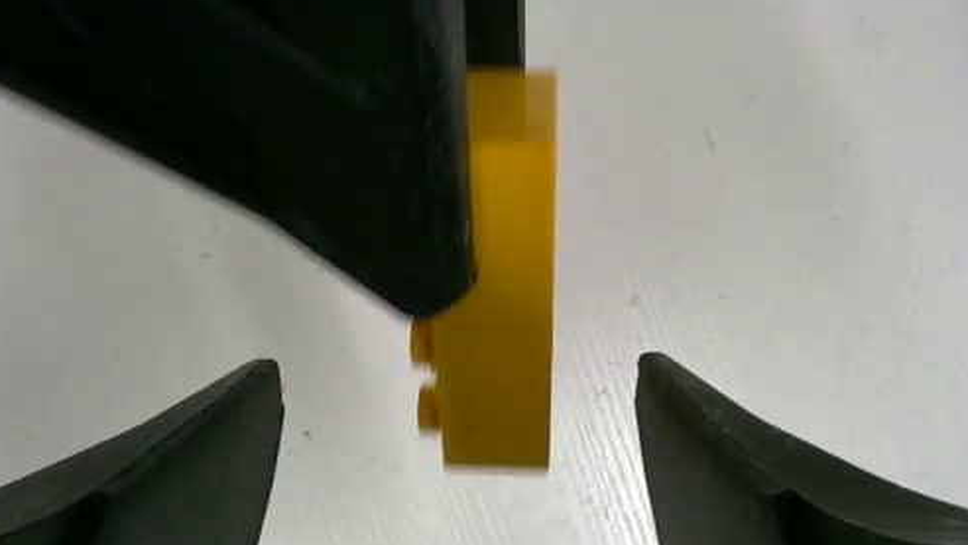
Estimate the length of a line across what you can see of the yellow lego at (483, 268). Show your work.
Real size ≈ 6.7 cm
Endpoints: (479, 464), (488, 69)
Size in the image = √((488 − 479)² + (464 − 69)²) = 395 px
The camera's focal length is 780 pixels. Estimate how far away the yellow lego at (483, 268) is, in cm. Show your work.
Depth = focal length × real size ÷ size in the image = 780 × 6.7 ÷ 395 = 13.2 cm
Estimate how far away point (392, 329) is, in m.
0.323
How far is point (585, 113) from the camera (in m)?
0.345
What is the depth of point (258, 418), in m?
0.134
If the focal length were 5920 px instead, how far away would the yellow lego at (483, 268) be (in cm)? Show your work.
Depth = focal length × real size ÷ size in the image = 5920 × 6.7 ÷ 395 = 100.4 cm
